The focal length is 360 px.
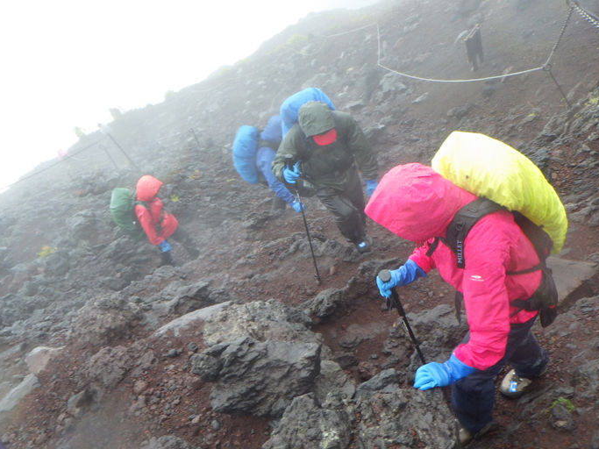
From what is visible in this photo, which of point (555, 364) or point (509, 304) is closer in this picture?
point (509, 304)

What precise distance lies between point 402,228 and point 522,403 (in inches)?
84.8

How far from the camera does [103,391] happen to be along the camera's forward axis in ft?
12.8

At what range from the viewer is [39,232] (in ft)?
41.9

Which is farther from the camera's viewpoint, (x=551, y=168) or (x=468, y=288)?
(x=551, y=168)

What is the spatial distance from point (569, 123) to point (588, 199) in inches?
87.5

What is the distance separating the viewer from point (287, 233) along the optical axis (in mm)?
9242

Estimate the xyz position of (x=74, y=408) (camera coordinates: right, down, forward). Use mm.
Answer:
(-2420, 1978, 3925)

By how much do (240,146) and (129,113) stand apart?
2358 cm

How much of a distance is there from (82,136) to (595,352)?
30421 millimetres

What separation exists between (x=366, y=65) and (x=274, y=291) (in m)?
15.3

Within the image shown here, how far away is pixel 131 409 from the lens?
3.58m

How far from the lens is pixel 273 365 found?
3.38m

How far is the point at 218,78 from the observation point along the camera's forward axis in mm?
29438

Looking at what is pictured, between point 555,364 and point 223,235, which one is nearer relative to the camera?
point 555,364

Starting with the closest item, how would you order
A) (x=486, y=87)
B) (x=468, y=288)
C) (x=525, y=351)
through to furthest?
1. (x=468, y=288)
2. (x=525, y=351)
3. (x=486, y=87)

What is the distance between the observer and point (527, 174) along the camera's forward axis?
229cm

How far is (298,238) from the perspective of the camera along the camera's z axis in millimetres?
7727

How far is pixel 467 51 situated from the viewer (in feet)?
37.5

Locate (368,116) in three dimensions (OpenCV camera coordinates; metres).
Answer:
(2.67, -4.18, 14.06)

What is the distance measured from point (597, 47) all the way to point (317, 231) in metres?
7.75

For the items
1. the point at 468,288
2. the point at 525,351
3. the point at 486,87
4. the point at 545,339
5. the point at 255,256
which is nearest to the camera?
the point at 468,288

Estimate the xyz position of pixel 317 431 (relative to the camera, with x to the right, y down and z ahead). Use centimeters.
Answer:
(13, 143, 251)
